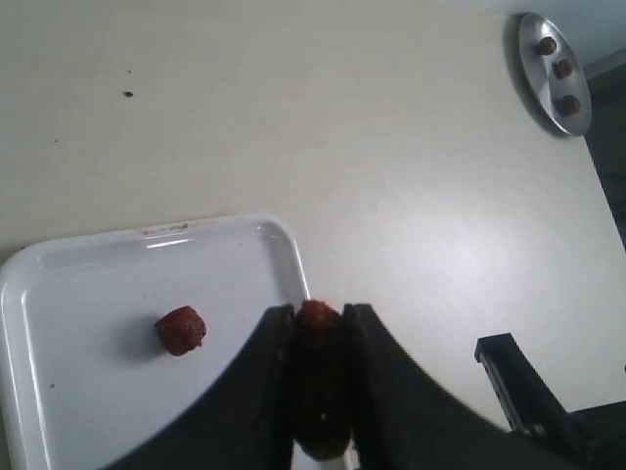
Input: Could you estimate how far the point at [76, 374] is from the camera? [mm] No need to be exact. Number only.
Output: 265
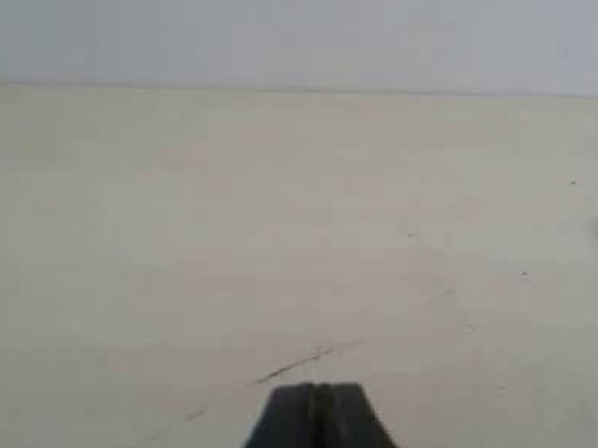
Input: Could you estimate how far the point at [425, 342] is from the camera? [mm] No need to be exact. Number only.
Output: 407
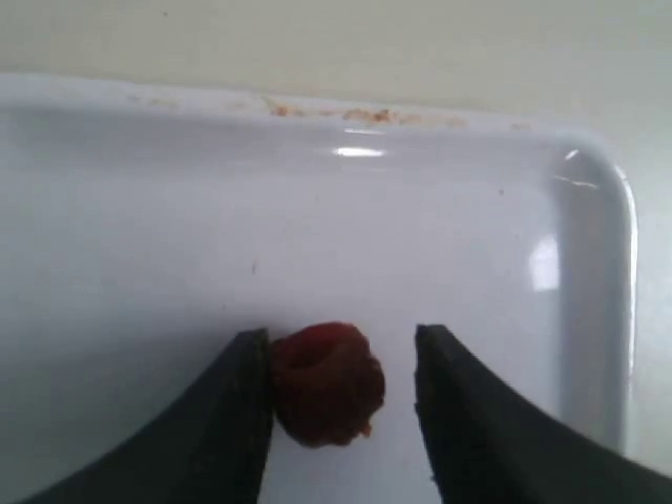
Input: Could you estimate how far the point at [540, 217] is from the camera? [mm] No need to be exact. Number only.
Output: 161
